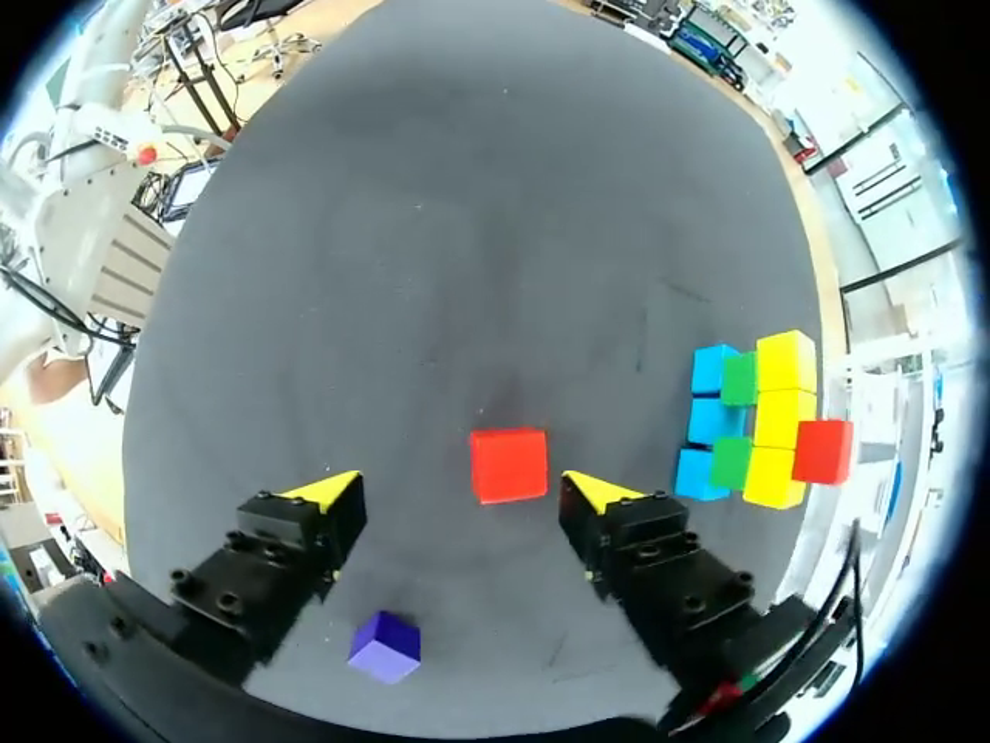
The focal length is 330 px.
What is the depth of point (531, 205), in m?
0.183
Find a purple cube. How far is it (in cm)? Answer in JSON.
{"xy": [390, 633], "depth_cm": 12.4}
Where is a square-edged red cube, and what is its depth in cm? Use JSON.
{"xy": [511, 465], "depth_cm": 13.2}
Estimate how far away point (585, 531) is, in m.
0.081
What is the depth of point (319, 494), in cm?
8.2
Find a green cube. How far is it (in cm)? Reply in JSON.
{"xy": [730, 452], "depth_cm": 13.9}
